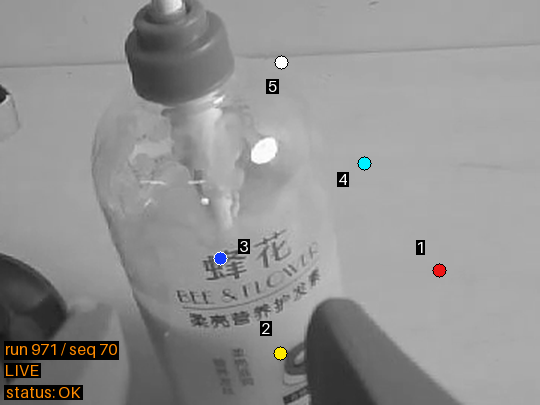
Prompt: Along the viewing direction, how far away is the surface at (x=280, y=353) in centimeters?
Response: I'd say 28.9 cm.

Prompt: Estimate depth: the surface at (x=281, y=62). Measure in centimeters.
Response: Estimated at 60.4 cm.

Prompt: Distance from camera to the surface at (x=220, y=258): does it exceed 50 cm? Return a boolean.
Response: false

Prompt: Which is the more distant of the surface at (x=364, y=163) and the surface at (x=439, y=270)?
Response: The surface at (x=364, y=163) is the more distant one.

